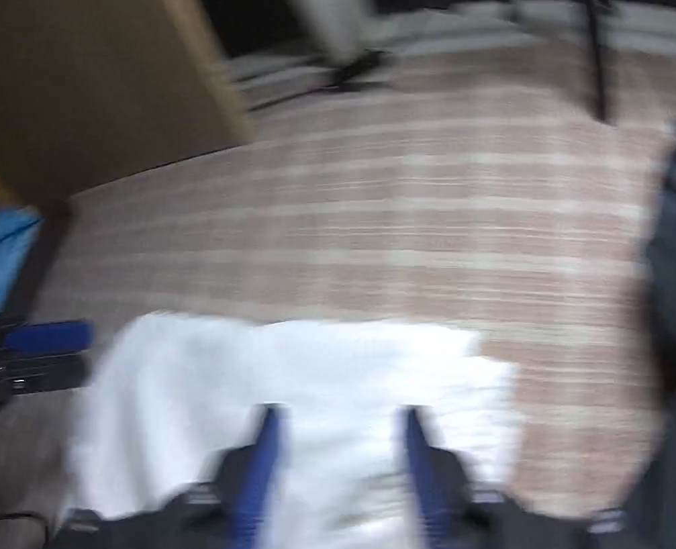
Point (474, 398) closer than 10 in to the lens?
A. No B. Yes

B

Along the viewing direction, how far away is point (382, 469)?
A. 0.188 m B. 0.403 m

A

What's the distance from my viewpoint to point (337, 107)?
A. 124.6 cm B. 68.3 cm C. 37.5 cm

C

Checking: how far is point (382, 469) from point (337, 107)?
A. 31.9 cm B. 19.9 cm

A

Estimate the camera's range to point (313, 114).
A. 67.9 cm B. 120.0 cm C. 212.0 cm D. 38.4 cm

D

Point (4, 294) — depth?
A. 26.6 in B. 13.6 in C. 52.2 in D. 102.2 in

B

